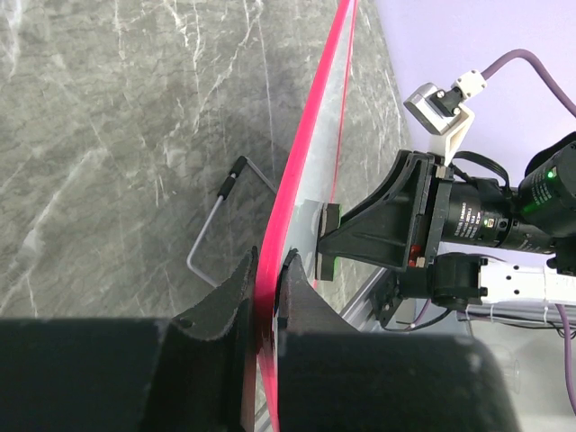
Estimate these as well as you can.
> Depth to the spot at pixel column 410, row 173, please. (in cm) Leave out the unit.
28.9
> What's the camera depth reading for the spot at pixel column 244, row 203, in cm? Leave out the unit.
39.7
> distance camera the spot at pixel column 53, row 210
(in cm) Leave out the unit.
25.9
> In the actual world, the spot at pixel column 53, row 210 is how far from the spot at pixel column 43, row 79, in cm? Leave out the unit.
9.8
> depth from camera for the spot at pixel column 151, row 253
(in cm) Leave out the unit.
31.2
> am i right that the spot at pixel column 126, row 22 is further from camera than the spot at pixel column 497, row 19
No.
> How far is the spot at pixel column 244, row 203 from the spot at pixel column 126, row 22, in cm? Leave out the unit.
20.4
